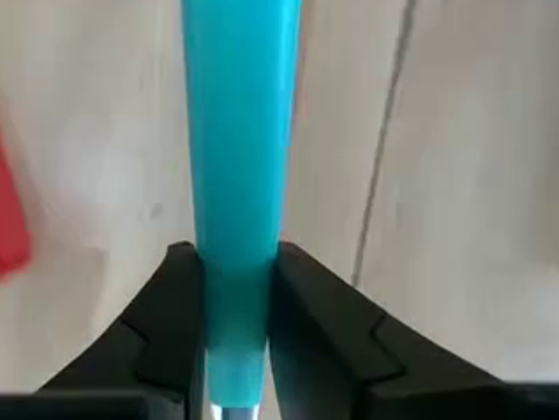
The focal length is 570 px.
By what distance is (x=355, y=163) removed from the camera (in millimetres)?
215

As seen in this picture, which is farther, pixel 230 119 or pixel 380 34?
pixel 380 34

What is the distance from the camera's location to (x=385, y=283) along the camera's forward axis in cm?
21.9

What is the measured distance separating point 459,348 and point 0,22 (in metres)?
0.203

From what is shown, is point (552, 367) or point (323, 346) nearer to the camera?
point (323, 346)

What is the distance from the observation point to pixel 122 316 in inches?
2.96

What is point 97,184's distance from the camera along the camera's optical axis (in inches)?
7.74

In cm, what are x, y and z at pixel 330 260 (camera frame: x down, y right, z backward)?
(1.8, 1.8, -21.5)

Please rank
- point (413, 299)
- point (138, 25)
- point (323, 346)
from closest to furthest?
point (323, 346), point (138, 25), point (413, 299)

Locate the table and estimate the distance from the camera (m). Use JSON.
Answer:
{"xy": [90, 166], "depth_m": 0.196}

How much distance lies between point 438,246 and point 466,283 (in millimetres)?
17

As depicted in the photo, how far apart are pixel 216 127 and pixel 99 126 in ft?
0.415

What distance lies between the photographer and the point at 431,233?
221mm

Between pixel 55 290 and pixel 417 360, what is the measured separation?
0.520 ft

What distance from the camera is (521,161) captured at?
8.92 inches

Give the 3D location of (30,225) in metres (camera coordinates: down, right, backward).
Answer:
(0.005, -0.087, -0.193)

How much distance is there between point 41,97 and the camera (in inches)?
7.52

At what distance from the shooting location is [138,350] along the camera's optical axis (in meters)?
0.066
